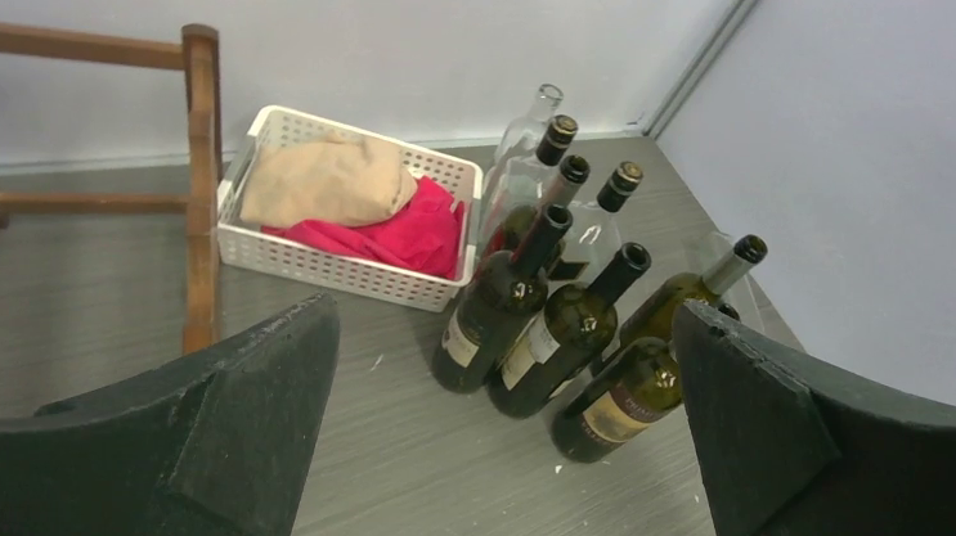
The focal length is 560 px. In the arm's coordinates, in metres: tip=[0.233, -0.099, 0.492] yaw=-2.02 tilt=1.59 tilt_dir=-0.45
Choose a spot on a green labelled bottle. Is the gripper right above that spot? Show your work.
Green labelled bottle: at (628, 397)
Spot straight below the gripper: below the image
Offset right in the image ≈ 0.235 m
Offset up in the image ≈ 0.149 m
Image right, in the arm's axes = (cos(yaw), sin(yaw)) = (cos(-2.02), sin(-2.02)) = (-0.434, -0.901)
Image up, in the arm's axes = (-sin(yaw), cos(yaw)) = (0.901, -0.434)
Move = offset right * image right + offset up * image up = 0.235 * (-0.434, -0.901) + 0.149 * (0.901, -0.434) = (0.032, -0.276) m
New position = tip + move = (0.233, -0.099) + (0.032, -0.276) = (0.265, -0.375) m
Distance to move = sqrt(0.032^2 + (-0.276)^2) = 0.278 m
Lined up (within 0.02 m)? 0.278 >= 0.02, so no
